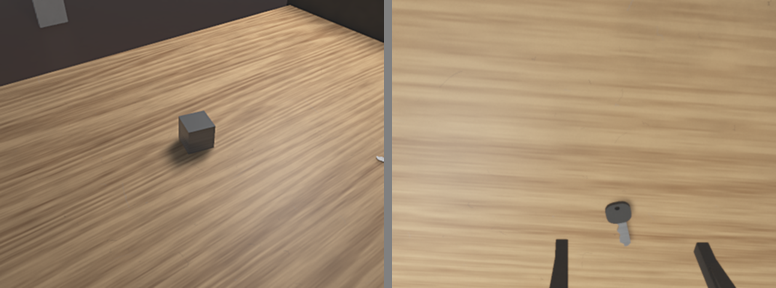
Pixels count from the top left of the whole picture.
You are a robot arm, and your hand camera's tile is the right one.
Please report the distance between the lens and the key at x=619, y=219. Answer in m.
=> Estimated at 0.27 m.
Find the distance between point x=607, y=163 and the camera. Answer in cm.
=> The camera is 24 cm from point x=607, y=163.
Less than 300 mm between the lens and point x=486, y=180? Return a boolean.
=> True
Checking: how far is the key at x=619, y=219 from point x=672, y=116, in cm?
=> They're about 9 cm apart.
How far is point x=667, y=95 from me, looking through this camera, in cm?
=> Around 22 cm.
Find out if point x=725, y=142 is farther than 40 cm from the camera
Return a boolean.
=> False
